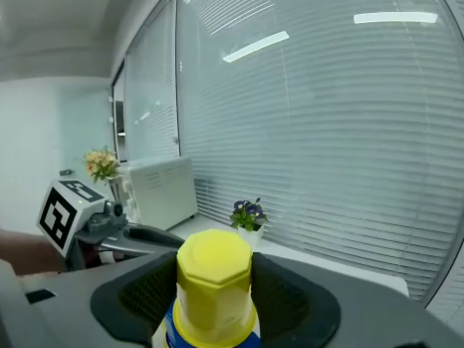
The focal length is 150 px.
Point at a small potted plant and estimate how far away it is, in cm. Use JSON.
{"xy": [249, 218], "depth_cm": 42.2}
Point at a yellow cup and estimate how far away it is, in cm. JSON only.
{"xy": [214, 310], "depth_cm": 7.2}
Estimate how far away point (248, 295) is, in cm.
8.3
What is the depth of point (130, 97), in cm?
126.3
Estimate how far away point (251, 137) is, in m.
0.486
